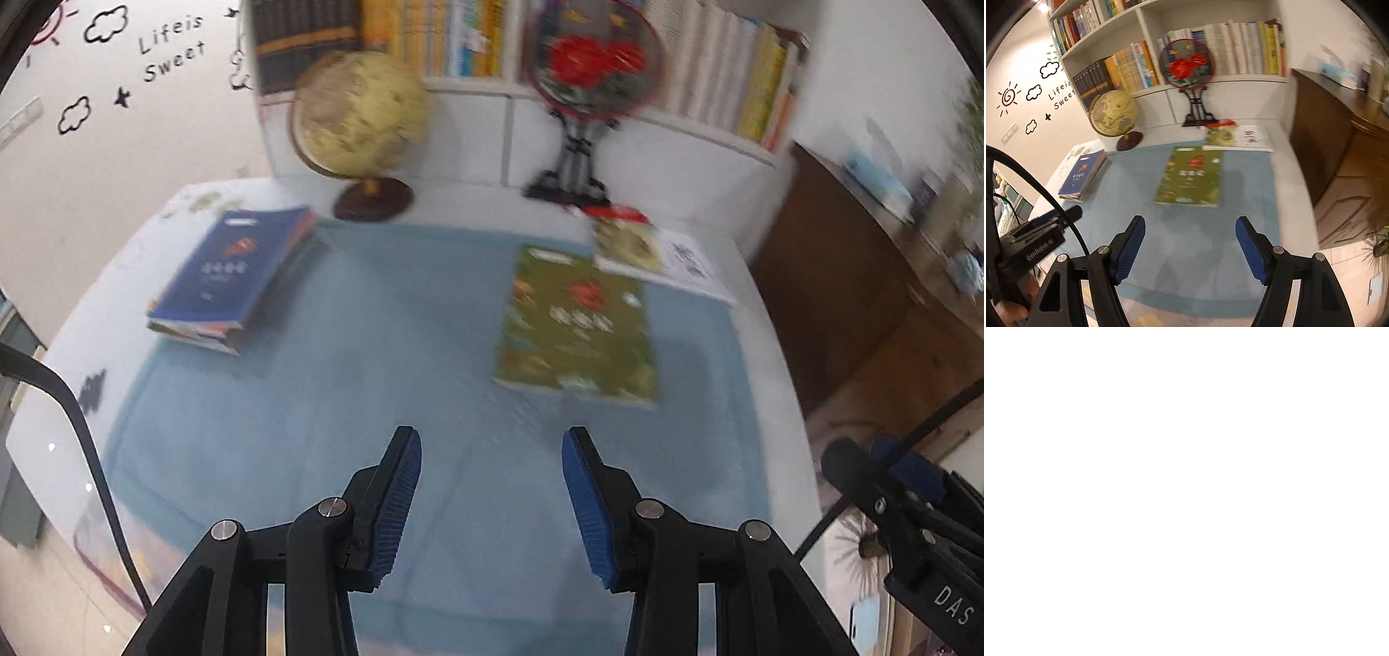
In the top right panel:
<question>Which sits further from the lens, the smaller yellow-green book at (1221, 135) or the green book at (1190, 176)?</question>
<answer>That would be the smaller yellow-green book.</answer>
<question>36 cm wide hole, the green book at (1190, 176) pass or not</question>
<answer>Yes</answer>
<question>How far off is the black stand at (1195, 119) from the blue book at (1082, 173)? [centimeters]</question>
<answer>The distance is about 51 cm.</answer>
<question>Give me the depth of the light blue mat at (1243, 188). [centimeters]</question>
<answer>Depth: 36 cm.</answer>
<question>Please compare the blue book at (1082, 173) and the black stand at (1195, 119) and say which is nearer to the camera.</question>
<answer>Looks like the blue book.</answer>
